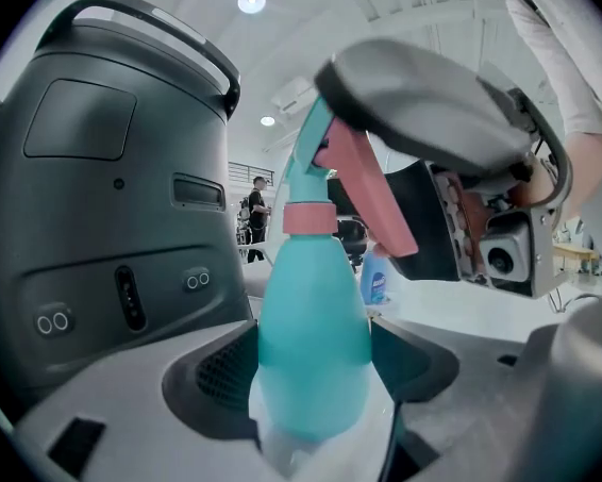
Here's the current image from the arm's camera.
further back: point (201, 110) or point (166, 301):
Point (201, 110).
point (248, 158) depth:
5439 millimetres.
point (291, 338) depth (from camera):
66 millimetres.
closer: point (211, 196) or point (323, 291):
Point (323, 291).
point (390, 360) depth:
57 millimetres.
